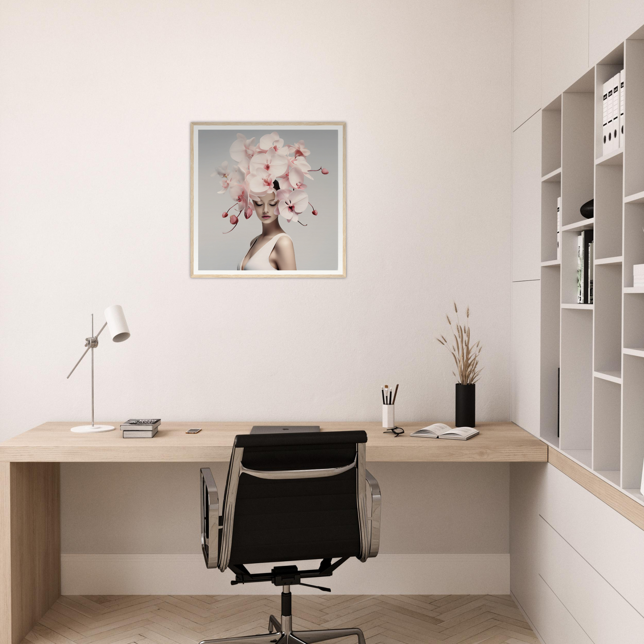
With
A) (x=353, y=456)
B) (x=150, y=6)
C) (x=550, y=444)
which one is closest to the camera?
(x=353, y=456)

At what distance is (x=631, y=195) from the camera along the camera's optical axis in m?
1.77

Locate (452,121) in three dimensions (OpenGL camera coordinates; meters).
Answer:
(0.64, 0.99, -2.93)

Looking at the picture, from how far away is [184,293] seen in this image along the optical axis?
9.68ft

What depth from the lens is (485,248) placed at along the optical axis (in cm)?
294

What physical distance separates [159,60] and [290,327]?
1465mm

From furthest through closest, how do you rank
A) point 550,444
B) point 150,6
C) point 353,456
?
1. point 150,6
2. point 550,444
3. point 353,456

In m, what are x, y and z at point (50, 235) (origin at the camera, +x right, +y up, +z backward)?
(-1.35, 0.43, -2.94)

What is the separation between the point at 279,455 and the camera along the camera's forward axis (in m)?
1.87

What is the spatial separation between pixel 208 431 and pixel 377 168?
1.51 m

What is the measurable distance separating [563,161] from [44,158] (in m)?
2.40

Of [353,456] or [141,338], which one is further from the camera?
[141,338]

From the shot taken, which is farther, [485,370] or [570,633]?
[485,370]

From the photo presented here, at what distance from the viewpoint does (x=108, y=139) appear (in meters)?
2.93

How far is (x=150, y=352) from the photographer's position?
2951 millimetres

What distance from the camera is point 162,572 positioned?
2934 mm

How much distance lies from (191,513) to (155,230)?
142 centimetres

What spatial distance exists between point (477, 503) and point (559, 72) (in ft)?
6.54

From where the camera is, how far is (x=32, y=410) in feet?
9.70

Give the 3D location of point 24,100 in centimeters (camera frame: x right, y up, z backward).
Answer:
(-147, 109, -292)

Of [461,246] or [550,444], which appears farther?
[461,246]

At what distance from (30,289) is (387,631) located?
2.32m

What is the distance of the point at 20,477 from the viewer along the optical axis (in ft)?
8.24
